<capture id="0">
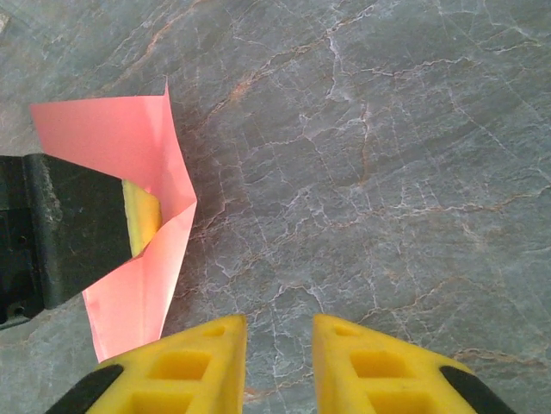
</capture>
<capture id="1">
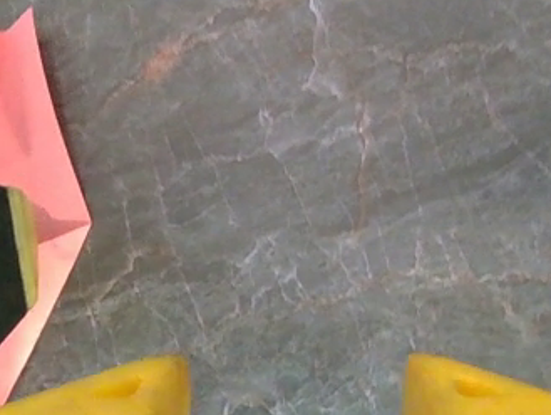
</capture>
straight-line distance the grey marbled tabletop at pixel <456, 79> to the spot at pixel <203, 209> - 0.090 m
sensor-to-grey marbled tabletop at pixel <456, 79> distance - 0.194 m
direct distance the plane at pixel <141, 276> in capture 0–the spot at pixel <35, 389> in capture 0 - 0.117 m
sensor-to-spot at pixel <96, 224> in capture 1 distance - 0.232 m
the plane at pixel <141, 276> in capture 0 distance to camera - 0.197 m
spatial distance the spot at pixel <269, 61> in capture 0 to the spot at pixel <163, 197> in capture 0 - 0.104 m
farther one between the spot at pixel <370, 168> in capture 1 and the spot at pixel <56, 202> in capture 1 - the spot at pixel <56, 202> in capture 1
